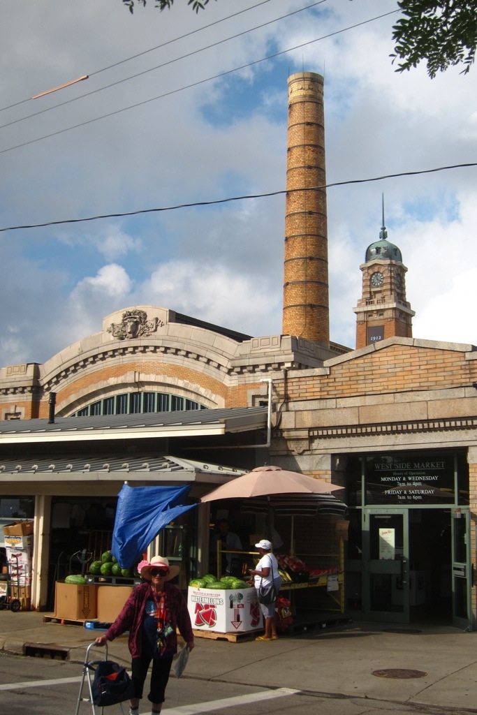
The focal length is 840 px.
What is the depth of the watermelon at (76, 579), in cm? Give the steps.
Opposite edges: (64, 579), (85, 579)
Physical size ≈ 36.6 cm
Size in the image = 85 - 64 = 21 px
Distance from the camera = focal length × physical size / size in the image = 840 × 36.6 / 21 = 1464.0 cm
